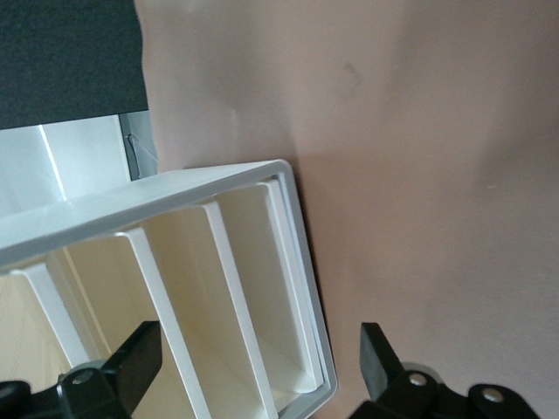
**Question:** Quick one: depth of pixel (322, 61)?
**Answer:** Depth: 26.8 centimeters.

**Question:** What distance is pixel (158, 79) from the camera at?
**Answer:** The depth is 57.4 centimeters.

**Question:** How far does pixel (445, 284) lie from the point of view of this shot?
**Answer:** 23.8 centimeters from the camera.

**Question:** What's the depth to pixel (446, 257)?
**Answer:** The depth is 23.1 centimeters.

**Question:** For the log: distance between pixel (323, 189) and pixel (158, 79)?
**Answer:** I'd say 41.5 centimeters.

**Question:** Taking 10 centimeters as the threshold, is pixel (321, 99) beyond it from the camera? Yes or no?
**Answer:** yes

